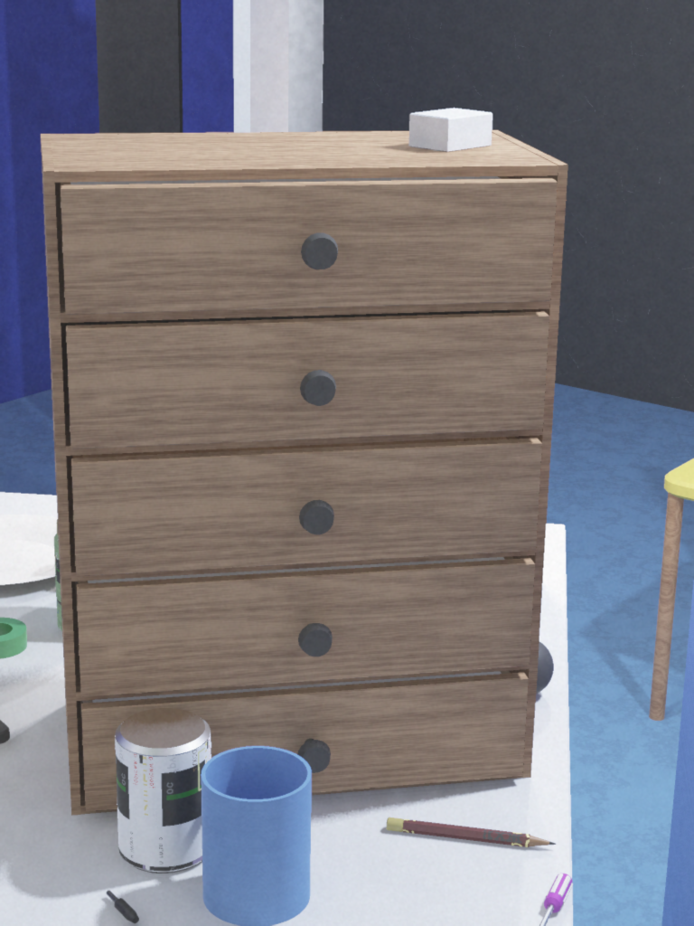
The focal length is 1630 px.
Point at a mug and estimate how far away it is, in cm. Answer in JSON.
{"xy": [256, 836], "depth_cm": 118.6}
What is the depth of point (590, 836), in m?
2.571
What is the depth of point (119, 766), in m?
1.260
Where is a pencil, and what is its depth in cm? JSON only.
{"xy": [464, 833], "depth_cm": 132.4}
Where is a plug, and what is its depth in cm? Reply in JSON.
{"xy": [124, 908], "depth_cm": 121.7}
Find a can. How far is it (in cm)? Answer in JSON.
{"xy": [161, 788], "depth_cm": 124.6}
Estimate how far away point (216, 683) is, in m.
1.327
